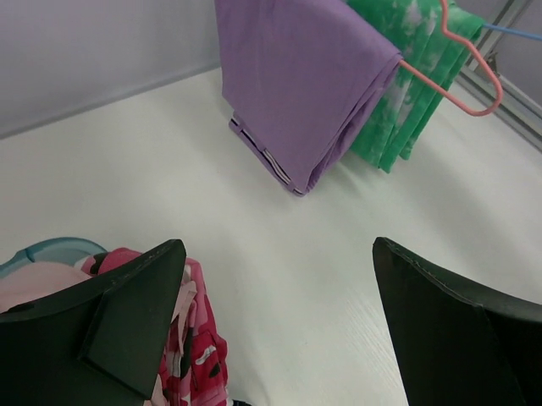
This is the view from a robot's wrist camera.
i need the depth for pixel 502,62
The camera is 72.3 centimetres from pixel 502,62.

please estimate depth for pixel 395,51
29.9 centimetres.

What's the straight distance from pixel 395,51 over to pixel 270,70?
Estimated: 17.4 centimetres.

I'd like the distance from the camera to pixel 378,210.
Pixel 378,210 sits about 55.1 centimetres away.

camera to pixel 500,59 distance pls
About 72.0 centimetres from the camera.

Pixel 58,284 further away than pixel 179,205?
Nope.

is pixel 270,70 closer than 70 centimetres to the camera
Yep.

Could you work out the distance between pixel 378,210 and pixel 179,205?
That's roughly 32.5 centimetres.

